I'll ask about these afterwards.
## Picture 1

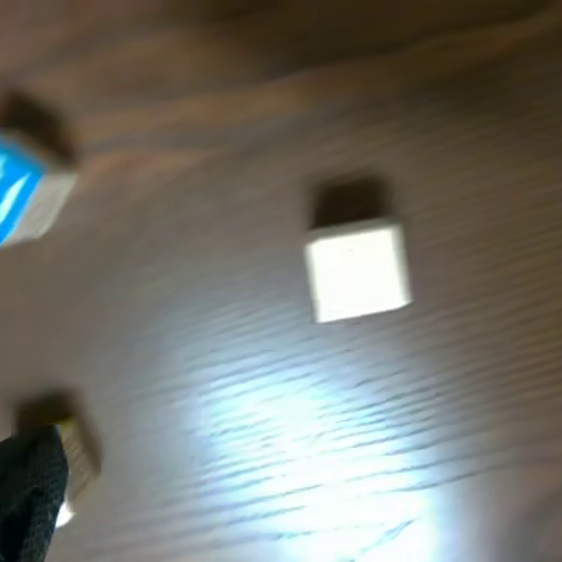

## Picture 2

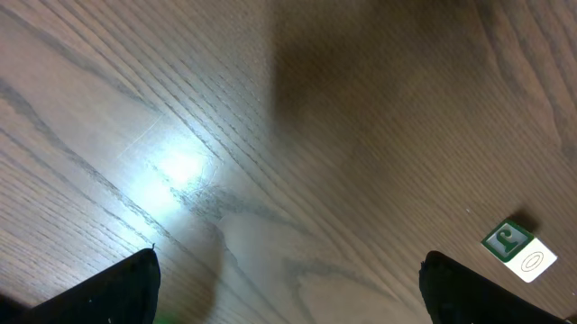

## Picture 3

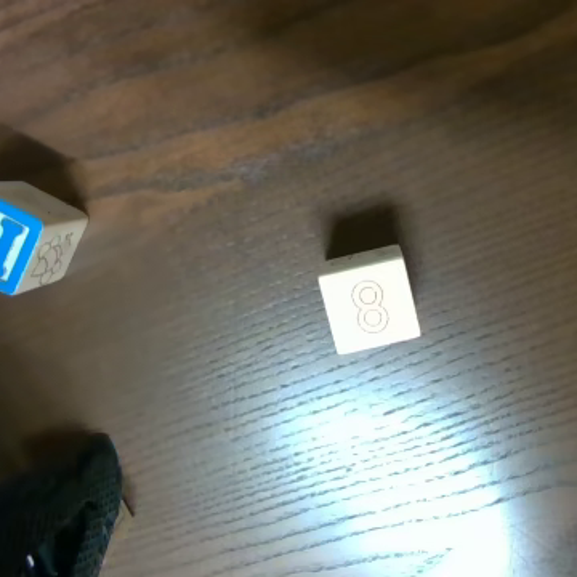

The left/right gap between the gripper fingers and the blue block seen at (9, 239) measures 12.3 centimetres to the left.
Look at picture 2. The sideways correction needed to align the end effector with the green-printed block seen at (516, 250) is 17.6 centimetres to the right.
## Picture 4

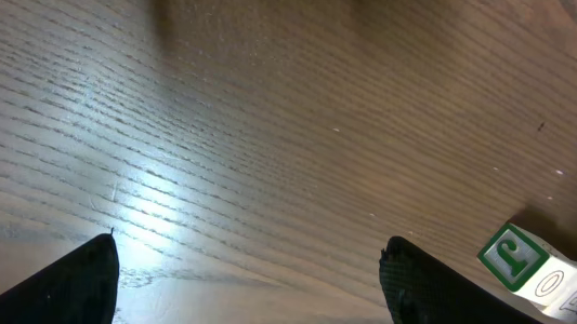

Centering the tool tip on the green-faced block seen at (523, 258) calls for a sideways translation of 15.2 centimetres to the right.
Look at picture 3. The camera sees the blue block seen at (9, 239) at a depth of 17.7 centimetres.
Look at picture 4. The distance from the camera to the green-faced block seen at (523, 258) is 19.4 centimetres.
